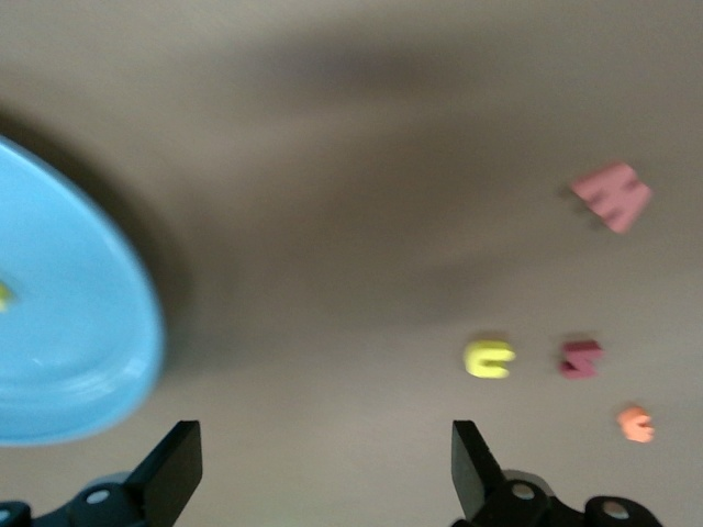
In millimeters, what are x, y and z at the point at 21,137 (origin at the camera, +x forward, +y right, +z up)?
(179, -142, 56)

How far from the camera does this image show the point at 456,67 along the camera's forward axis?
174 millimetres

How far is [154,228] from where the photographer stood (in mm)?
205

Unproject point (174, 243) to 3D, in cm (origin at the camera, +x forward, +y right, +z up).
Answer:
(21.0, -8.9, 1.2)

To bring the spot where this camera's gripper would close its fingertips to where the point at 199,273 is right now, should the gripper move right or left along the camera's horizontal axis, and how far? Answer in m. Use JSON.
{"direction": "left", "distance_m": 0.070}

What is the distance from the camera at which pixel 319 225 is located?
8.22 inches

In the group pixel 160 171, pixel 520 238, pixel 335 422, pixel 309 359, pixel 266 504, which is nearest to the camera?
pixel 160 171

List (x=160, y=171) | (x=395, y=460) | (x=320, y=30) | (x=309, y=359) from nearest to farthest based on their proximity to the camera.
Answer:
(x=320, y=30)
(x=160, y=171)
(x=309, y=359)
(x=395, y=460)

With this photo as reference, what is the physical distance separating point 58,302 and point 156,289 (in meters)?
0.049

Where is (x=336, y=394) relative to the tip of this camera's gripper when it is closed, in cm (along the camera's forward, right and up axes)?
(10.8, -0.1, -1.9)

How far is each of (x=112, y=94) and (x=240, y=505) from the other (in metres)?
0.305

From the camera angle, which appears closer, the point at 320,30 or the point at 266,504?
the point at 320,30

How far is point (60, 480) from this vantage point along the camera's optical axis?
30.6 centimetres

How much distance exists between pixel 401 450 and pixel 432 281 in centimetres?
14.6

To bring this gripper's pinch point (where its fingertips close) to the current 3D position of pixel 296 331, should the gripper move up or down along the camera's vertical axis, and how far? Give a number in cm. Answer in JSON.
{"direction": "up", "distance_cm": 2.6}

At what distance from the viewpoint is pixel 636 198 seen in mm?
201

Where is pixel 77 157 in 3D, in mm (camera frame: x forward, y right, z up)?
(185, -122, 49)

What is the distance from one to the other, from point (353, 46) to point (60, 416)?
257mm

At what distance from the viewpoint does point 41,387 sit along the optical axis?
0.798 ft

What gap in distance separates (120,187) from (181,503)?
136mm

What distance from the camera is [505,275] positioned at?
0.229 m

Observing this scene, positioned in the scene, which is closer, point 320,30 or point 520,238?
point 320,30

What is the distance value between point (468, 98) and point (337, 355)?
6.14 inches

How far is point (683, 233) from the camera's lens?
22.0cm

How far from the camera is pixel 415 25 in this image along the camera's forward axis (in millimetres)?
165

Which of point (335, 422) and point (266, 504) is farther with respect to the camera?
point (266, 504)

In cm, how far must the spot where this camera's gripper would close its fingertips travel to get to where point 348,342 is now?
8.7
